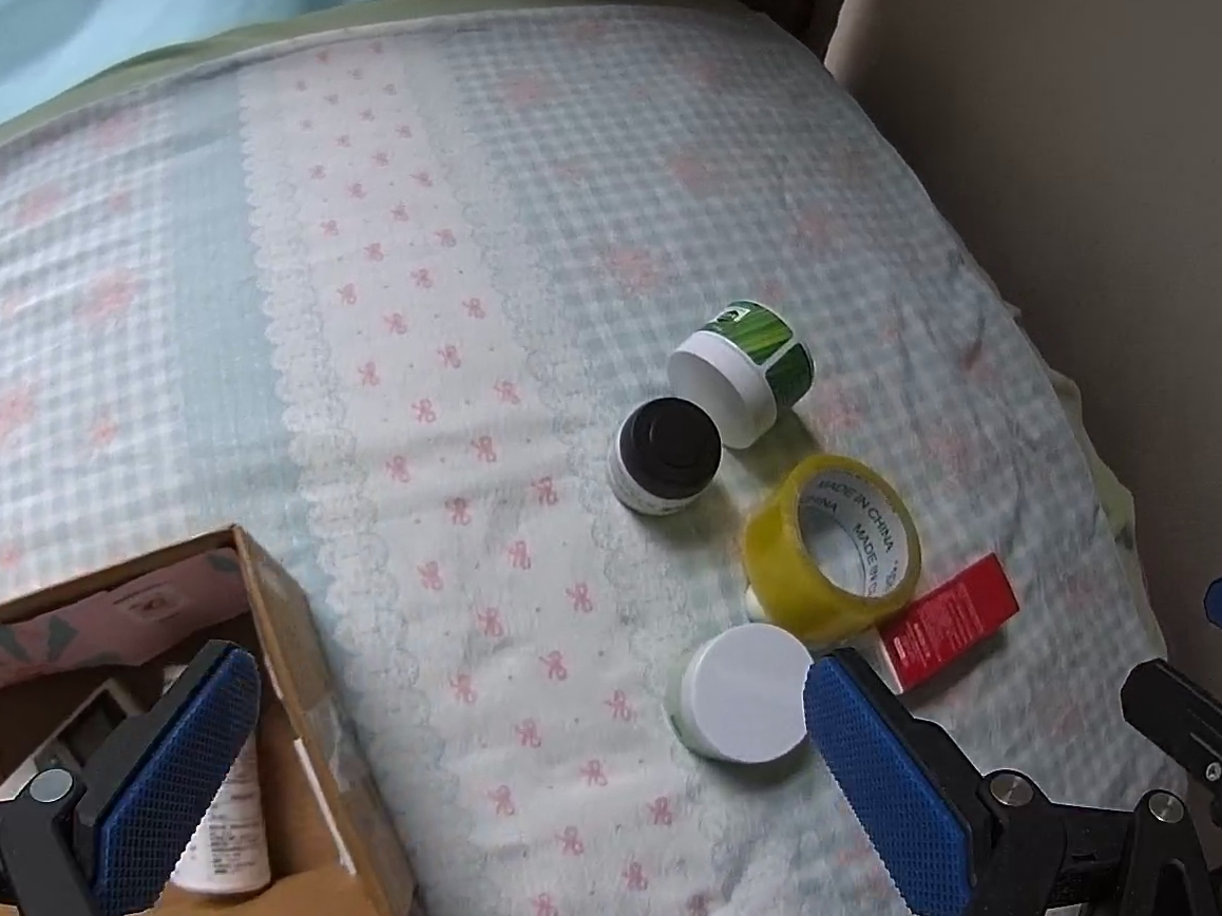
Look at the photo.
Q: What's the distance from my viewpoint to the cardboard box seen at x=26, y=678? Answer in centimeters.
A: 26.7 centimeters
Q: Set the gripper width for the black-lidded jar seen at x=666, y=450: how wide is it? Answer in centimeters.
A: 5.3 centimeters
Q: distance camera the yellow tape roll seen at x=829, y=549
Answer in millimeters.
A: 348 millimeters
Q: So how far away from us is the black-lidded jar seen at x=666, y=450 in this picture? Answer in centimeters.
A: 32.2 centimeters
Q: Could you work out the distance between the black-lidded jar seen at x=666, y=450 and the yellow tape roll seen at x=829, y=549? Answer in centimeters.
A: 12.2 centimeters
